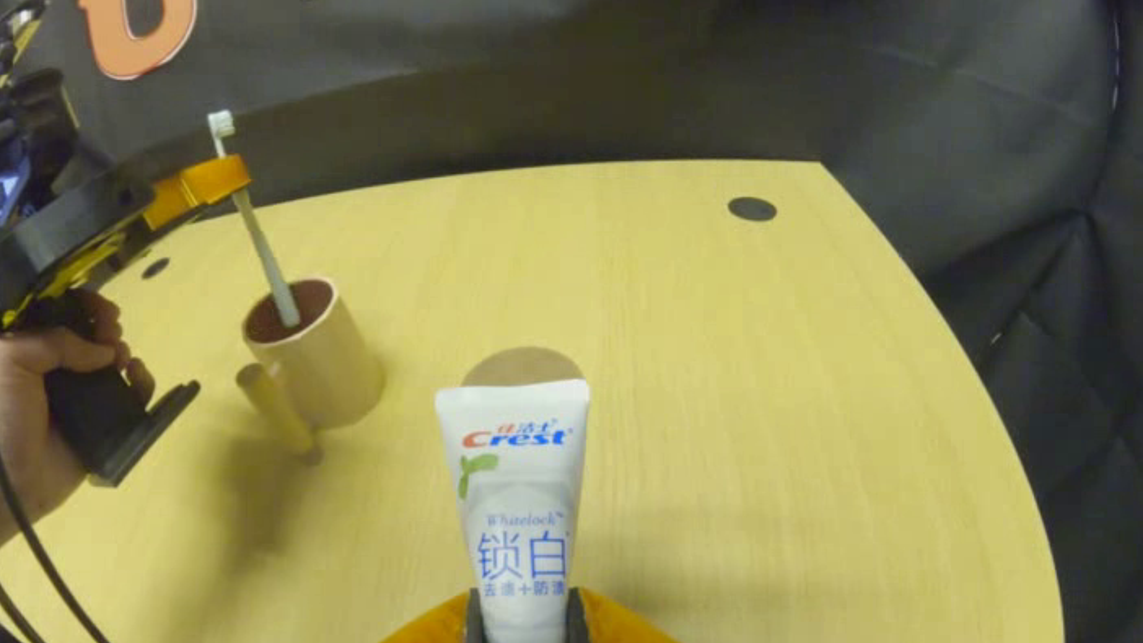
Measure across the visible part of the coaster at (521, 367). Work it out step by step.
Physical span: about 7.2 cm
Edge pixels: (476, 366), (577, 366)
Span in pixels = 577 - 476 = 101 px
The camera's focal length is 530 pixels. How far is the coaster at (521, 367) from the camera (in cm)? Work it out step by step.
Distance from the camera = focal length * physical span / span in pixels = 530 * 7.2 / 101 = 37.8 cm
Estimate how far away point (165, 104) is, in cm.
56.2
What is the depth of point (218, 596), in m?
0.257
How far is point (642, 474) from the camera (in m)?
0.296
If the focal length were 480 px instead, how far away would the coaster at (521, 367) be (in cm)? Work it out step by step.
Distance from the camera = focal length * physical span / span in pixels = 480 * 7.2 / 101 = 34.2 cm
